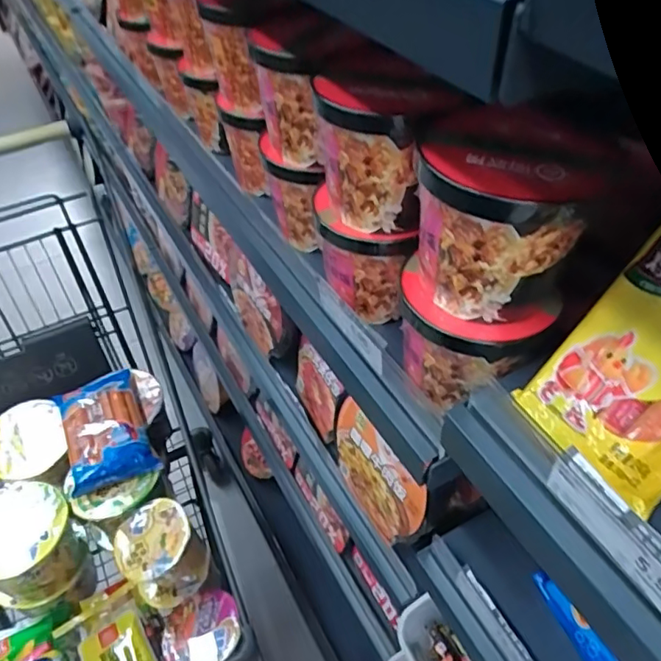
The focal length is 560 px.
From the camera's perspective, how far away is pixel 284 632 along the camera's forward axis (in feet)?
4.580

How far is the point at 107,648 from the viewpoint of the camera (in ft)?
2.424

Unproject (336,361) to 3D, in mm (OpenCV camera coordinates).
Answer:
(7, 40, 714)

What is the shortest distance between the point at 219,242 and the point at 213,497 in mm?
765

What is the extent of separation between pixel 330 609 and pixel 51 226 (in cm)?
84.3

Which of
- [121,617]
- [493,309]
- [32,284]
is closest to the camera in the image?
[493,309]

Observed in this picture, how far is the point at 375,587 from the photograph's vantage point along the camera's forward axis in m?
0.889

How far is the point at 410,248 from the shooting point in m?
0.430

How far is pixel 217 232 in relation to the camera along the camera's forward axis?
973 mm

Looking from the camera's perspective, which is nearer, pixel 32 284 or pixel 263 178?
pixel 263 178

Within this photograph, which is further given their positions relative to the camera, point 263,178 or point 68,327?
point 68,327

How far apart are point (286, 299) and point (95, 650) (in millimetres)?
530

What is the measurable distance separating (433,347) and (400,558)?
0.351 m

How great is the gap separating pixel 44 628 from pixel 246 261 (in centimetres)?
58.5

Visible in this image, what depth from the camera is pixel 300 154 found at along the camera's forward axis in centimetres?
49.9

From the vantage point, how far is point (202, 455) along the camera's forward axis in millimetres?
1430

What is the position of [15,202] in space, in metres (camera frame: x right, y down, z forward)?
(-0.457, -0.186, 0.811)

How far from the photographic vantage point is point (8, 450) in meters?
0.869

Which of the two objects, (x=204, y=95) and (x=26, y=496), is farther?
(x=26, y=496)

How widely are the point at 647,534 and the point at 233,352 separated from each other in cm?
96.2

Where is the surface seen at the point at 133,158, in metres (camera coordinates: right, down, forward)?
(-0.450, -0.393, 1.280)

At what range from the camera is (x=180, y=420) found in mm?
1124

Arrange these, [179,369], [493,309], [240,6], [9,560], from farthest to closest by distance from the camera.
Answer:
1. [179,369]
2. [9,560]
3. [240,6]
4. [493,309]
